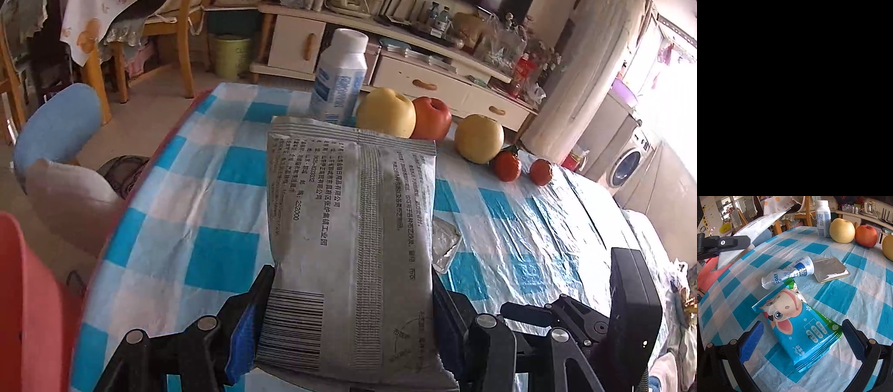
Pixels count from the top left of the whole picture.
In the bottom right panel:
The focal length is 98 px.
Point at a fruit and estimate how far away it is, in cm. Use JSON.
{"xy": [865, 236], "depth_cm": 19.5}
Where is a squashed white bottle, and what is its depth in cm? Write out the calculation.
Location: (787, 272)
Endpoints: (761, 281), (813, 263)
Size in pixels = √((813 − 761)² + (281 − 263)²) = 55 px
Physical size ≈ 8.6 cm
Depth = focal length × physical size / size in pixels = 98 × 8.6 / 55 = 15.3 cm
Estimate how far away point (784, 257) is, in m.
0.235
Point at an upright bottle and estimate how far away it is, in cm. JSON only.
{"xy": [823, 218], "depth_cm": 22.9}
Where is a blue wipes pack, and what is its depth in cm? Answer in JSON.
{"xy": [802, 330], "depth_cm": 10.1}
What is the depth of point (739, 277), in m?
0.220
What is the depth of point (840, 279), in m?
0.166
